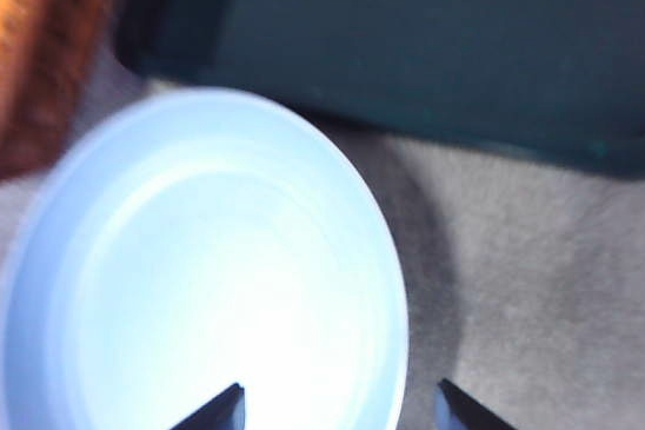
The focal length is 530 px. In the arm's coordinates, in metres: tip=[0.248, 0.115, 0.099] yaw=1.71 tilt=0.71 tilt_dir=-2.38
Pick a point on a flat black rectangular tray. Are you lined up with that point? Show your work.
Flat black rectangular tray: at (423, 61)
Where the gripper would land if it went straight down: (411, 392)
Gap right in the image ~ 0.000 m
Gap up in the image ~ 0.125 m
Image right, in the arm's axes = (cos(yaw), sin(yaw)) = (cos(1.71), sin(1.71)) = (-0.139, 0.990)
Image up, in the arm's axes = (-sin(yaw), cos(yaw)) = (-0.990, -0.139)
Move = gap right * image right + gap up * image up = 0.000 * (-0.139, 0.990) + 0.125 * (-0.990, -0.139) = (-0.124, -0.017) m
Goal = tip + move = (0.248, 0.115) + (-0.124, -0.017) = (0.124, 0.098) m
Distance to move = sqrt((-0.124)**2 + (-0.017)**2) = 0.125 m
Lined up (within 0.02 m)? 0.125 >= 0.02, so no
